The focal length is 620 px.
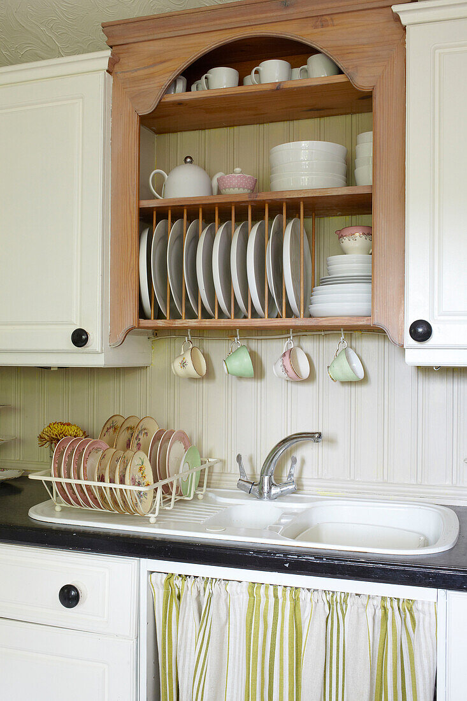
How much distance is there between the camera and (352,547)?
1.33 meters

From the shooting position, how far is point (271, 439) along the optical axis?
1.90 m

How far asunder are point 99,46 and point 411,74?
3.63ft

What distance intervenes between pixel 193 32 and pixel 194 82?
0.22 metres

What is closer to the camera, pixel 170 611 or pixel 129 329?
pixel 170 611

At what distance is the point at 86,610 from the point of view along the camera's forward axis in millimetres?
1445

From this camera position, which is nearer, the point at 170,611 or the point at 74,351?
the point at 170,611

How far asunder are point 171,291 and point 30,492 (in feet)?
2.52

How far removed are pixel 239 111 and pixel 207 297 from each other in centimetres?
56

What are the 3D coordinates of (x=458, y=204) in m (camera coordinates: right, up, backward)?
(0.52, 0.34, -1.43)

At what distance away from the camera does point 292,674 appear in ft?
4.29

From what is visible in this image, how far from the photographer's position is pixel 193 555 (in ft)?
4.50

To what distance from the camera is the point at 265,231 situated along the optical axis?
1.70m

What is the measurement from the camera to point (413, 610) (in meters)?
1.24

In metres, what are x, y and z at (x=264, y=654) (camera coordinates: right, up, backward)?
(0.07, -0.65, -1.32)

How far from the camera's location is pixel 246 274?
179cm

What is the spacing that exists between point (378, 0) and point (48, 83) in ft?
3.07

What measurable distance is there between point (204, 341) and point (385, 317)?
659 millimetres

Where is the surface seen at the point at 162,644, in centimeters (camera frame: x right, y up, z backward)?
(-16, -67, -141)

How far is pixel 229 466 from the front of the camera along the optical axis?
1.94 m

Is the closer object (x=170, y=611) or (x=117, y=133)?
(x=170, y=611)
